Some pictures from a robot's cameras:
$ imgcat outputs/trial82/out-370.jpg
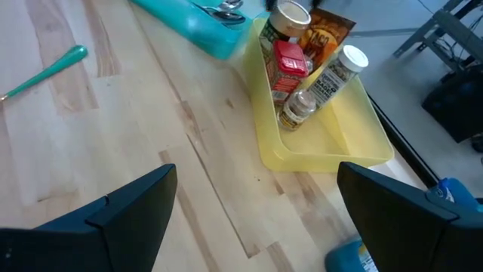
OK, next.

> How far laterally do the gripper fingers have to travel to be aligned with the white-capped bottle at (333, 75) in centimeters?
Right by 13.3 cm.
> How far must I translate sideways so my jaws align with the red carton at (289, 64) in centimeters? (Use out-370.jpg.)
Right by 5.5 cm.
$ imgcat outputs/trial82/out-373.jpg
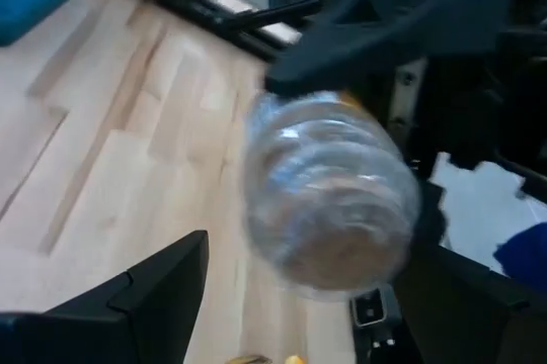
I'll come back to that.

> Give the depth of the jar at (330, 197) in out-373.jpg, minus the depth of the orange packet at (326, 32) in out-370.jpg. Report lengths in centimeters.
-34.3 cm.
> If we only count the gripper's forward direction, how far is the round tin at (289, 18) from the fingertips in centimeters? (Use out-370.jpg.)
28.8 cm.
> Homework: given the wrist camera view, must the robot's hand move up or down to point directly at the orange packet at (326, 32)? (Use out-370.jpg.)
Up.
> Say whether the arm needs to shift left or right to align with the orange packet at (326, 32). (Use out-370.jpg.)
Right.
